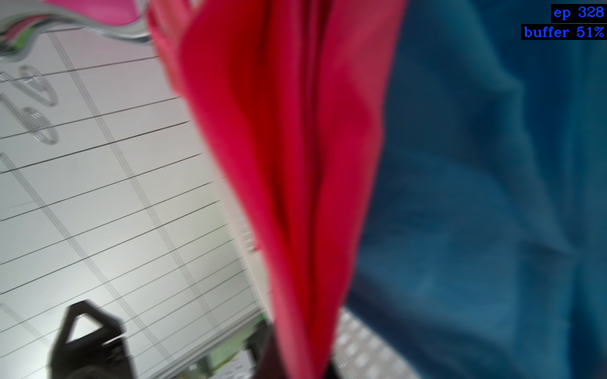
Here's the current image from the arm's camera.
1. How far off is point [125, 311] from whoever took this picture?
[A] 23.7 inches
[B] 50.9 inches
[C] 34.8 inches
[A] 23.7 inches
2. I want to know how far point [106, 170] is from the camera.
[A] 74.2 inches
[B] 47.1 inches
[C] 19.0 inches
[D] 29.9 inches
[C] 19.0 inches
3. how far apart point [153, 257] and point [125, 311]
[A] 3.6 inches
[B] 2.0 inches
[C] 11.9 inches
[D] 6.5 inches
[D] 6.5 inches
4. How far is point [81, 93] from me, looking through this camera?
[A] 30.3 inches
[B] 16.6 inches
[B] 16.6 inches
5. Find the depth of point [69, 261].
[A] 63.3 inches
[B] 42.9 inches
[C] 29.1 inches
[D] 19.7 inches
[D] 19.7 inches
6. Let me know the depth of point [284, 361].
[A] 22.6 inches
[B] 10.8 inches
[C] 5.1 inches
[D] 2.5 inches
[D] 2.5 inches
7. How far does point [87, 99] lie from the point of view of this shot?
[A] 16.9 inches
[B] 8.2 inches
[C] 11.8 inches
[A] 16.9 inches
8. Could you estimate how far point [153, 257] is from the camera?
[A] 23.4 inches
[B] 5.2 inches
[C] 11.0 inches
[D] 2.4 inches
[A] 23.4 inches
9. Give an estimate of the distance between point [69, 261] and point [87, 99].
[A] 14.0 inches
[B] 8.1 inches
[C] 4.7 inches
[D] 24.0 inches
[A] 14.0 inches
